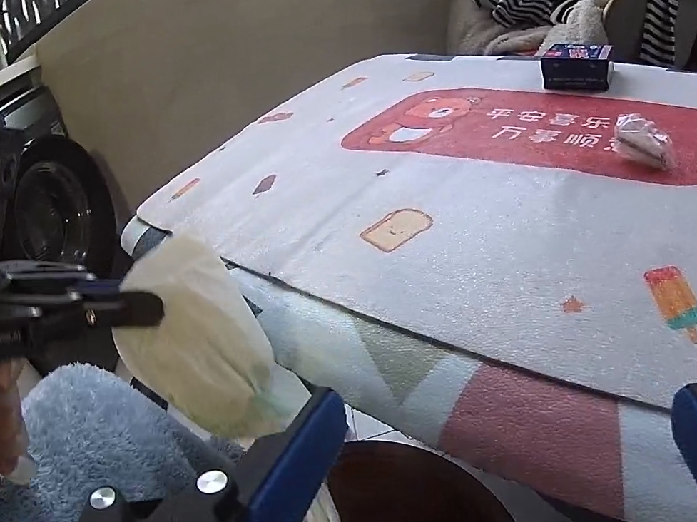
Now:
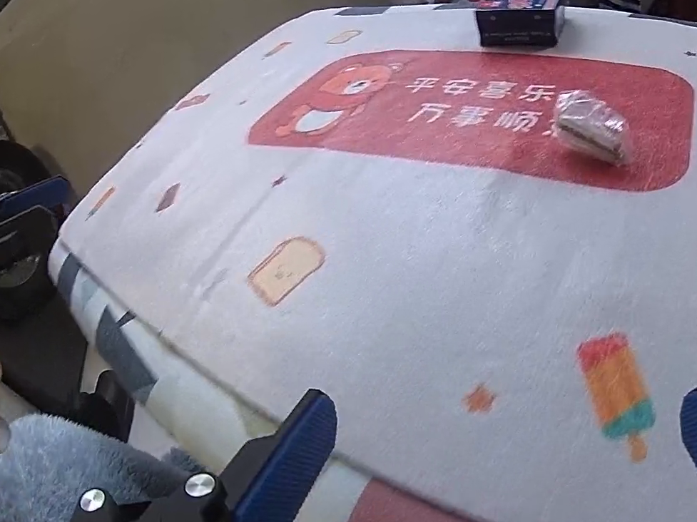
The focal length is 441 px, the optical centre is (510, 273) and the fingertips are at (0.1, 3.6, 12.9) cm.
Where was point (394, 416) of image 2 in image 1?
[503, 317]
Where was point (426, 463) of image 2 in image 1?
[531, 346]
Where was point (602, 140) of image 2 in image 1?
[652, 149]
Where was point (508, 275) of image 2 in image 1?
[586, 234]
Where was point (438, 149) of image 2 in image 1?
[520, 156]
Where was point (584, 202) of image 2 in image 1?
[640, 191]
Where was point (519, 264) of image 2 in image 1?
[594, 227]
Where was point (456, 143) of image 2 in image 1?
[535, 153]
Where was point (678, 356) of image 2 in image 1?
out of view
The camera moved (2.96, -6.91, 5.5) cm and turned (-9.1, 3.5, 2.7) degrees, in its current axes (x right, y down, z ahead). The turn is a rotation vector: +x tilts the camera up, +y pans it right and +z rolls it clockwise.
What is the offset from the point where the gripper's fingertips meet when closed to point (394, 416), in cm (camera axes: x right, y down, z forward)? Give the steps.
Match in image 1: (503, 317)
Lens distortion: small
Corrected for the turn = (503, 317) rotated by (9.1, -3.5, -2.7) degrees = (476, 248)
Parallax in y = 248 - 416 = -168 px
Pixels from centre = 248 - 273 = -25 px
Depth = (focal length * move down - pixels from centre * move ahead) / parallax = (441 * (-6.91) - (-25) * 5.5) / (-168) = (-3047.31 - (-137.5)) / (-168) = -2909.81 / (-168) = 17.3 cm
Right of the camera ~ -4.9 cm
Down from the camera ~ 6.0 cm
From the fingertips = (right, down, depth) - fingertips = (-4.9, 6.0, 17.3) - (0.1, 3.6, 12.9) = (-5.0, 2.4, 4.4) cm
Between the fingers? no
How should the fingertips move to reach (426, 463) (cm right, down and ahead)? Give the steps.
Match in image 1: (531, 346)
Lens distortion: too large to triangulate
Estimated depth ~ 15.2 cm
Right of the camera ~ -3.1 cm
Down from the camera ~ 7.1 cm
From the fingertips = (right, down, depth) - fingertips = (-3.1, 7.1, 15.2) - (0.1, 3.6, 12.9) = (-3.2, 3.5, 2.3) cm
Between the fingers? no
